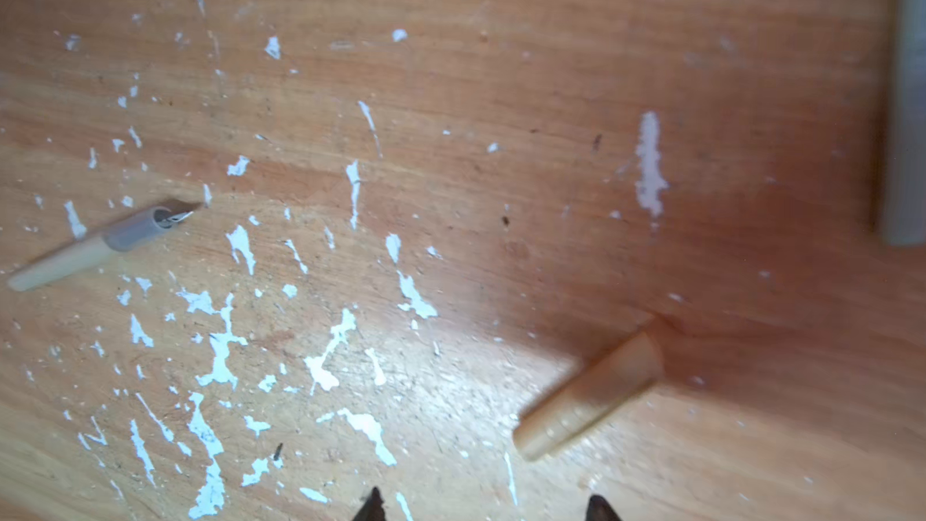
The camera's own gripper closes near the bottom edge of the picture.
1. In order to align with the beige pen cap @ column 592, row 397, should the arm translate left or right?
Right.
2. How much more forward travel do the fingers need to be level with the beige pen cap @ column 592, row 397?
About 3.8 cm.
